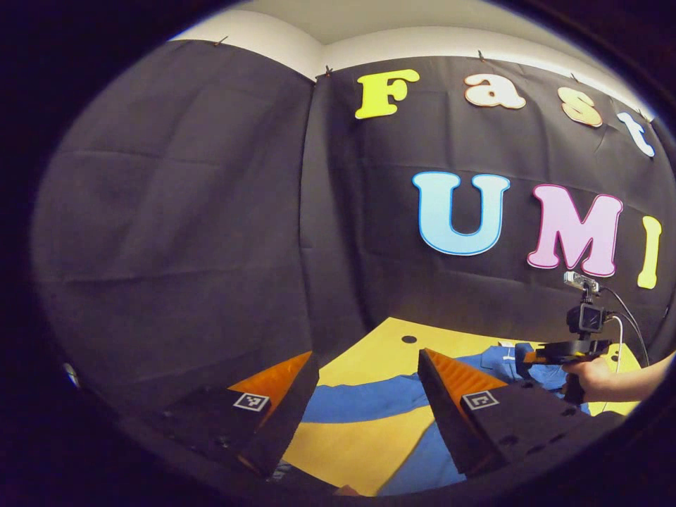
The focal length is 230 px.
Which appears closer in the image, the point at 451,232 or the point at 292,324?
the point at 451,232

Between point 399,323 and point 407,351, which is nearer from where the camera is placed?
point 407,351

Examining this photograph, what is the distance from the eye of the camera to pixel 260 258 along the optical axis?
79.8cm

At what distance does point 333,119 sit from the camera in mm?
908

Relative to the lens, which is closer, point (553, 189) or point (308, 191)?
point (553, 189)

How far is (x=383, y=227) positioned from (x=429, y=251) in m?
0.209

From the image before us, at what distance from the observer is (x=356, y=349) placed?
61.4 centimetres

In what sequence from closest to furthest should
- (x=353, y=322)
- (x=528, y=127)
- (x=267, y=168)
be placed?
(x=528, y=127) < (x=267, y=168) < (x=353, y=322)

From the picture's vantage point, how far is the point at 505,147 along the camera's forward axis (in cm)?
51.2

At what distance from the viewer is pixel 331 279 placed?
956 millimetres

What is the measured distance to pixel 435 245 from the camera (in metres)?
0.740

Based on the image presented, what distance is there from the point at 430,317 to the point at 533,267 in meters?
0.452

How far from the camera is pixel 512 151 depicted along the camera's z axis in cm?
49.9

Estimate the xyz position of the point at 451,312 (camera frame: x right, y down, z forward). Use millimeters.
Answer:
(421, 252, 740)

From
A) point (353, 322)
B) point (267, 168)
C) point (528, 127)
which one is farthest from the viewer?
point (353, 322)

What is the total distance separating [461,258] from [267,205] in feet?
2.434

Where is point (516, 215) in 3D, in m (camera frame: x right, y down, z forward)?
(0.562, -0.144, 0.545)

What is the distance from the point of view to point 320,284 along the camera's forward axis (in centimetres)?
94.1

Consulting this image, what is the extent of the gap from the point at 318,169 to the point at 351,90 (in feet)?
1.647

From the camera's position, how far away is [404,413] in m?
0.330

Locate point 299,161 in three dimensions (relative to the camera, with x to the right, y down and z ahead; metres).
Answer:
(-0.179, -0.455, 0.907)

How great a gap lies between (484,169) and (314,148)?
0.712 meters

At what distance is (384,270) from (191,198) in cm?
78.6
